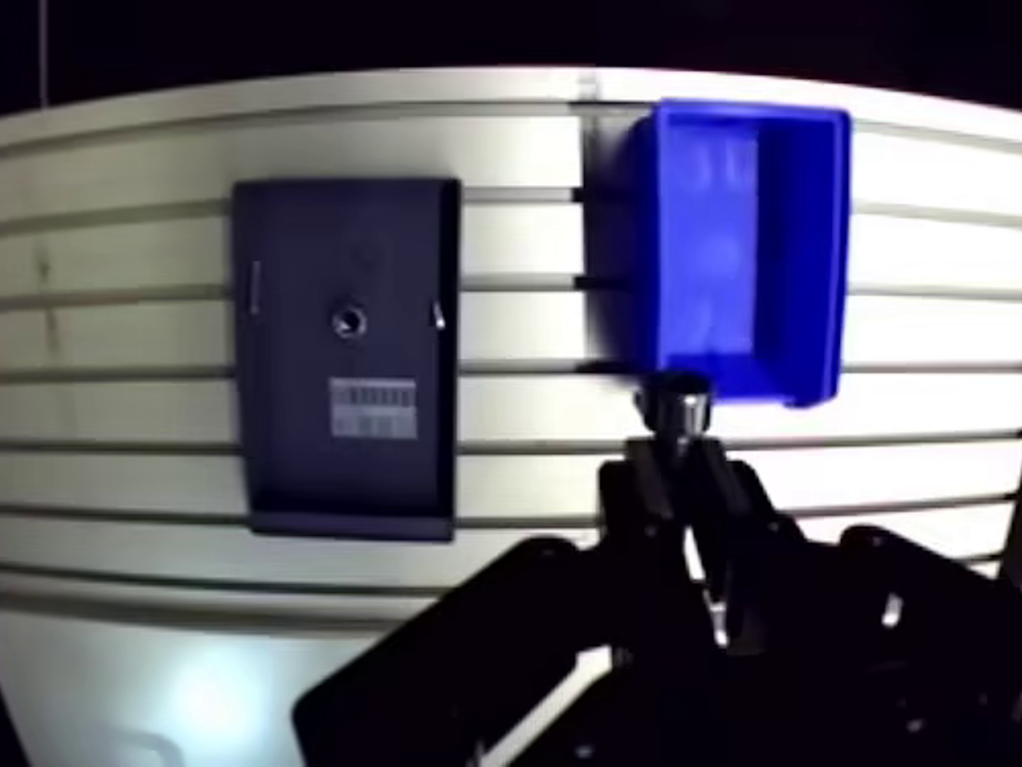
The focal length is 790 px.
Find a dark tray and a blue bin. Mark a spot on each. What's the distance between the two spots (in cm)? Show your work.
Dark tray: at (294, 439), depth ~ 45.6 cm
Blue bin: at (810, 247), depth ~ 40.2 cm
Offset in the image plane ~ 31.3 cm
Depth offset = 45.6 - 40.2 = 5.4 cm
Distance = sqrt(offset in the image plane**2 + depth offset**2) = sqrt(31.3**2 + 5.4**2) = 31.8 cm
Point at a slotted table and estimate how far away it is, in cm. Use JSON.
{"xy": [82, 492], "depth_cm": 46.7}
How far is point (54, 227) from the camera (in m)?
0.421
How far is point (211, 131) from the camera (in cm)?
41.1
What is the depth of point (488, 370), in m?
0.463
